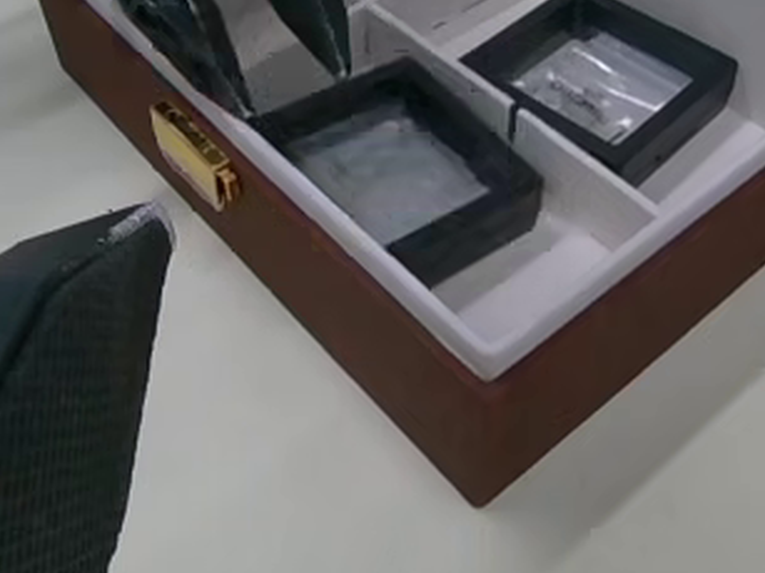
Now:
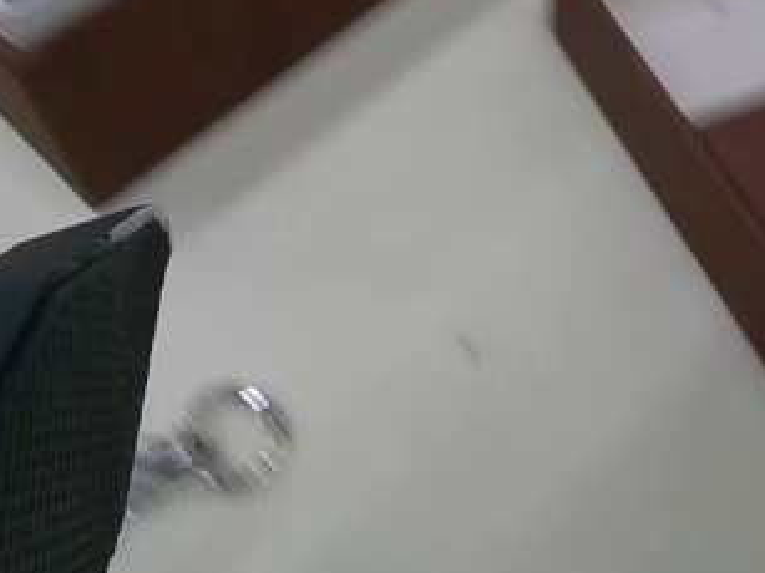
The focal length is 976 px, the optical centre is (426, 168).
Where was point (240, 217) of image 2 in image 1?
[621, 531]
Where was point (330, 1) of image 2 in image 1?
[690, 313]
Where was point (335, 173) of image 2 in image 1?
[703, 490]
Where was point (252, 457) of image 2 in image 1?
out of view
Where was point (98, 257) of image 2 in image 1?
on the gripper
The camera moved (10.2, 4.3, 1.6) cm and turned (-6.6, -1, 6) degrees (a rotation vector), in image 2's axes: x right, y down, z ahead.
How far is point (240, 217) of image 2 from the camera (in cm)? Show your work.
Same point in image 1: (621, 531)
Lens distortion: small
Without the rotation = (621, 531) rotated by (6.6, 1, -6) degrees = (662, 387)
Disparity in x = 662 - 240 = 422 px
Pixels from centre = 662 - 426 = 236 px
Depth = (focal length * move right - pixels from centre * move ahead) / disparity = (976 * 10.2 - 236 * 1.6) / 422 = (9955.2 - 377.6) / 422 = 9577.6 / 422 = 22.7 cm
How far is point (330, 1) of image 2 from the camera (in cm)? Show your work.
Same point in image 1: (690, 313)
Lens distortion: small
Without the rotation = (690, 313) rotated by (6.6, 1, -6) degrees = (714, 171)
Disparity in x = 714 - 330 = 384 px
Pixels from centre = 714 - 426 = 288 px
Depth = (focal length * move right - pixels from centre * move ahead) / disparity = (976 * 10.2 - 288 * 1.6) / 384 = (9955.2 - 460.8) / 384 = 9494.4 / 384 = 24.7 cm
